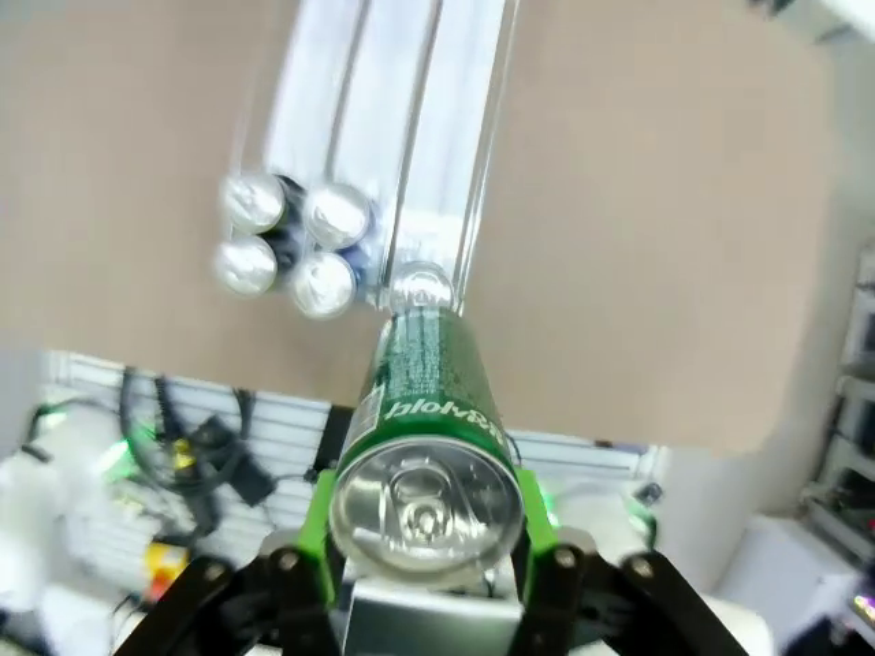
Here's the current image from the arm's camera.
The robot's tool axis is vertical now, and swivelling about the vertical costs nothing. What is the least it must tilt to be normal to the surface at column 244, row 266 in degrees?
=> Approx. 1°.
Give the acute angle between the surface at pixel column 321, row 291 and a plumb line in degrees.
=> Approx. 87°.
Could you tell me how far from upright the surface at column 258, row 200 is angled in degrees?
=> Approx. 85°.
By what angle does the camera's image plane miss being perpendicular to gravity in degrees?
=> Approx. 12°.
